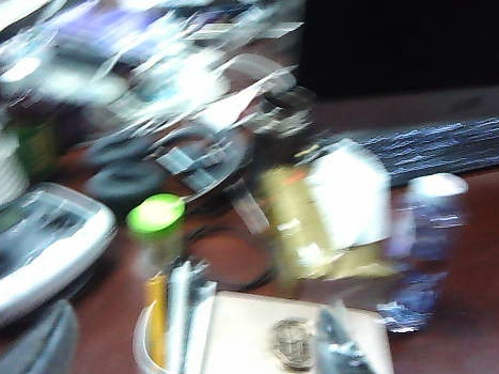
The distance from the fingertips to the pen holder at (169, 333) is 13.1 inches.
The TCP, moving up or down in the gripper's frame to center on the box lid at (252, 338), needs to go 11.1 inches down.
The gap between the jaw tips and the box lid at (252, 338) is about 13.5 inches.
